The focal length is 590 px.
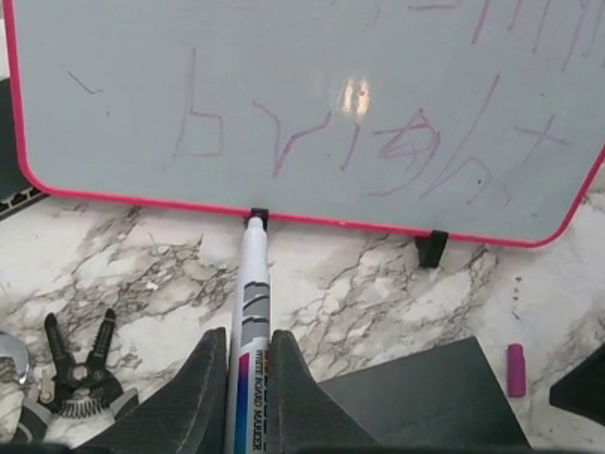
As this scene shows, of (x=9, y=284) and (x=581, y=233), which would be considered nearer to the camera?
(x=9, y=284)

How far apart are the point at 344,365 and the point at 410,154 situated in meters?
0.16

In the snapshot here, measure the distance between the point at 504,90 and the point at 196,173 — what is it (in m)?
0.22

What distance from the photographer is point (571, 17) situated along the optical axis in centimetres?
38.5

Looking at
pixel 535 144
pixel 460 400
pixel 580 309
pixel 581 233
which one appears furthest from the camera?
pixel 581 233

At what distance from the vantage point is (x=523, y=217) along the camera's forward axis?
1.538 feet

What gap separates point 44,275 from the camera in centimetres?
40.5

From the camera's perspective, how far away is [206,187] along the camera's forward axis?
1.406 feet

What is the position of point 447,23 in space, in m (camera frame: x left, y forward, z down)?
(-0.091, 0.380, -0.127)

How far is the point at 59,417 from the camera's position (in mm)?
354

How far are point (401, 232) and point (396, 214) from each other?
0.74 inches

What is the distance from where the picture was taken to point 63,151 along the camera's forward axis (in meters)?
0.40

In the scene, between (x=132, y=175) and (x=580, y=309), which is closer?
(x=132, y=175)

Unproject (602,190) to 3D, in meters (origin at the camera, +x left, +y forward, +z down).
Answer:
(-0.285, 0.570, -0.034)

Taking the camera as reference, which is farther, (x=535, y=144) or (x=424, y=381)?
(x=535, y=144)

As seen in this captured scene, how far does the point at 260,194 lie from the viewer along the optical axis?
43.6 centimetres

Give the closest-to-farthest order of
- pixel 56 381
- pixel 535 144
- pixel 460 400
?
pixel 56 381
pixel 460 400
pixel 535 144

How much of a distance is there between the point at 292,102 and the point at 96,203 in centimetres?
17.1

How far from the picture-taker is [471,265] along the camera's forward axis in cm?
48.8

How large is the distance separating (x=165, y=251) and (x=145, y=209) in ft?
0.13

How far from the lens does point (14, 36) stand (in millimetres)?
358

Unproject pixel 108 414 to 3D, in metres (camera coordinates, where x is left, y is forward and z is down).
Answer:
(0.123, 0.359, 0.119)

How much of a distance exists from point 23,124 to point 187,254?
14.3 centimetres
